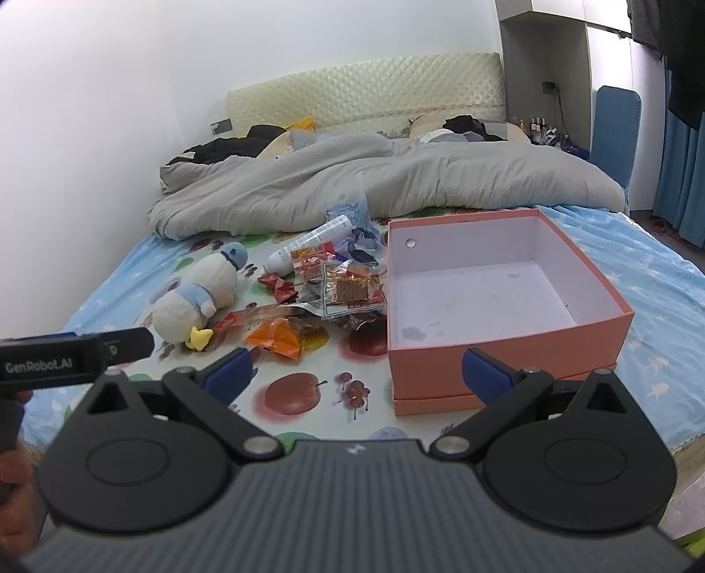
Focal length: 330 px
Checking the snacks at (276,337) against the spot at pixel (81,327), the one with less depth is the snacks at (276,337).
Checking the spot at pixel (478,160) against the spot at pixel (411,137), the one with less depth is the spot at pixel (478,160).
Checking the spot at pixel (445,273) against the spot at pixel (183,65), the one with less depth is the spot at pixel (445,273).
